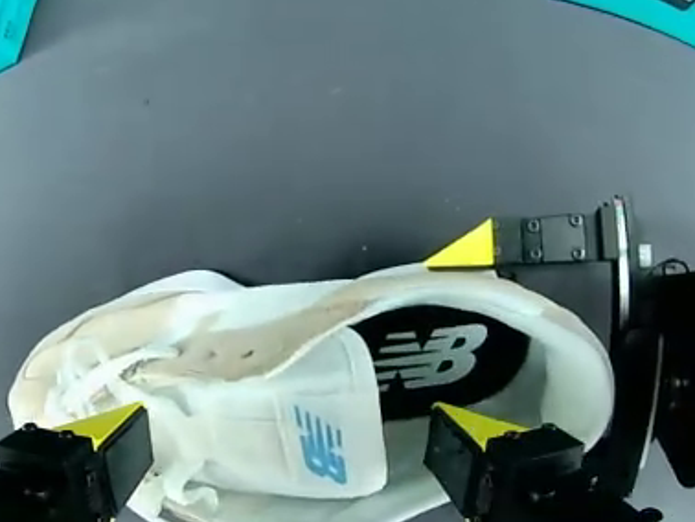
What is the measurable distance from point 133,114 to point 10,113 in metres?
0.130

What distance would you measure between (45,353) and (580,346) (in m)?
0.223

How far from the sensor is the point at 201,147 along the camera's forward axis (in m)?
0.206

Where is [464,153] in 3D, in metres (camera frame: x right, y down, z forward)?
(0.068, -0.060, 0.209)

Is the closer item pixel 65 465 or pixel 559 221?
pixel 65 465

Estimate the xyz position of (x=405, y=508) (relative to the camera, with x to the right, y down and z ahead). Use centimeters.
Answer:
(2.3, 8.6, 11.7)

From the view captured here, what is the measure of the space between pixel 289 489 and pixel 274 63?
21.7 centimetres

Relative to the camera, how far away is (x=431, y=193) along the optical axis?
0.208m

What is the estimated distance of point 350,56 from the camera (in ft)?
0.687

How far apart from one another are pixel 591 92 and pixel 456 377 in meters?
0.212

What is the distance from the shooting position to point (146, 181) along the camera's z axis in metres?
0.204

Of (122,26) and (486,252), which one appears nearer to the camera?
(486,252)

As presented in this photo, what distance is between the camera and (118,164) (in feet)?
0.670

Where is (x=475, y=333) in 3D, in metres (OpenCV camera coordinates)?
(0.056, 0.031, 0.162)

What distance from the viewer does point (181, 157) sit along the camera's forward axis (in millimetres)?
205

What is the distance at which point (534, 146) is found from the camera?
0.211 meters

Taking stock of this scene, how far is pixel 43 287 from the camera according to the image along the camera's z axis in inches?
7.91

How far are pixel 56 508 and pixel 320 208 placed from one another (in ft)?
0.596

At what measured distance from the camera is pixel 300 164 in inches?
8.15

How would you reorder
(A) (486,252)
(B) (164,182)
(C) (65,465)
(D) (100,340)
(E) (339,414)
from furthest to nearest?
(B) (164,182) → (A) (486,252) → (D) (100,340) → (E) (339,414) → (C) (65,465)

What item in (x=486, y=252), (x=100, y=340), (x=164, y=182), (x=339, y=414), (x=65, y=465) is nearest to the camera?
(x=65, y=465)

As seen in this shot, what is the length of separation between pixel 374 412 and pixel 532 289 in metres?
0.148

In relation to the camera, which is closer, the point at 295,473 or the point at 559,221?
the point at 295,473
